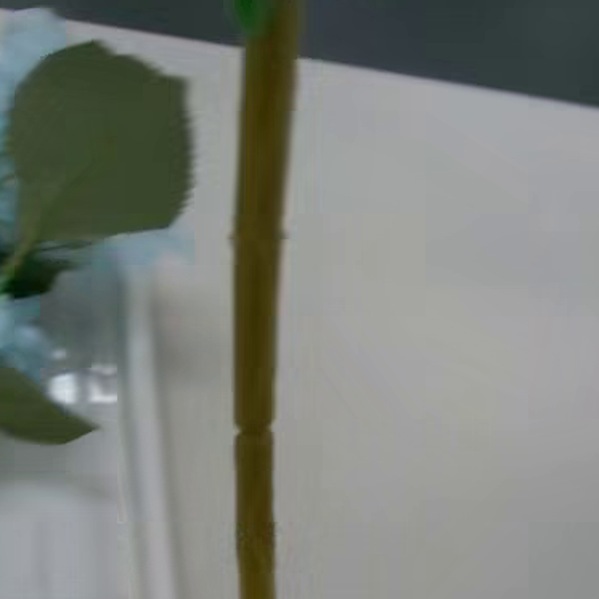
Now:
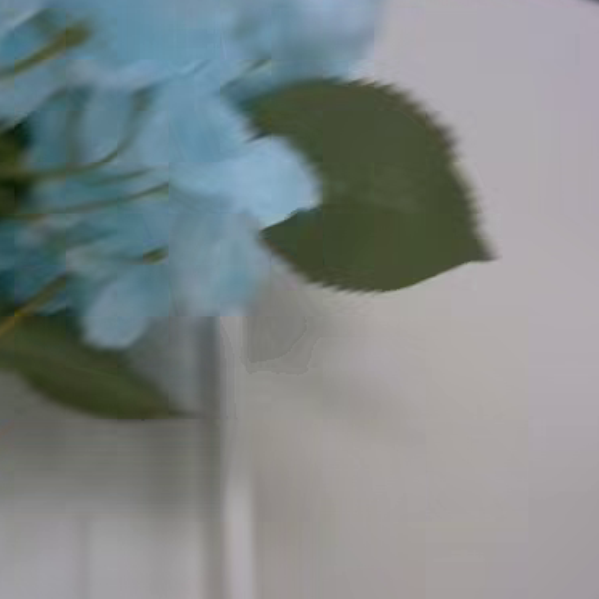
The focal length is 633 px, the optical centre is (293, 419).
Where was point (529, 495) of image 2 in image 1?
[408, 487]
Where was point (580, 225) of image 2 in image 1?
[441, 266]
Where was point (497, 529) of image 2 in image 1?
[381, 516]
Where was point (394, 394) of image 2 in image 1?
[285, 416]
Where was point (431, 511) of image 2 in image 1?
[322, 506]
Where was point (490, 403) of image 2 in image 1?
[369, 416]
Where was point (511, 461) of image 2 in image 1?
[390, 461]
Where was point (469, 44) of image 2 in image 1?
[335, 134]
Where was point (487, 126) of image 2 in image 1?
[354, 196]
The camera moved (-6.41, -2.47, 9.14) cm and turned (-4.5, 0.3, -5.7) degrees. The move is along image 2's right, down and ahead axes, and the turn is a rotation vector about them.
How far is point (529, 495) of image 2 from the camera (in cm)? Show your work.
Match in image 1: (408, 487)
Lens distortion: small
With the camera's turn undone = (408, 487) rotated by (4.5, -0.3, 5.7) degrees = (399, 448)
Shift in x = 399 - 529 = -130 px
Pixels from centre = 399 - 293 = 106 px
Depth = (focal length * move right - pixels from centre * move ahead) / shift = (633 * (-6.41) - 106 * 9.14) / (-130) = (-4057.53 - 968.84) / (-130) = -5026.37 / (-130) = 38.7 cm
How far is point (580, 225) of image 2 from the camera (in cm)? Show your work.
Match in image 1: (441, 266)
Lens distortion: small
With the camera's turn undone = (441, 266) rotated by (4.5, -0.3, 5.7) degrees = (458, 228)
Shift in x = 458 - 580 = -122 px
Pixels from centre = 458 - 293 = 165 px
Depth = (focal length * move right - pixels from centre * move ahead) / shift = (633 * (-6.41) - 165 * 9.14) / (-122) = (-4057.53 - 1508.1) / (-122) = -5565.63 / (-122) = 45.6 cm
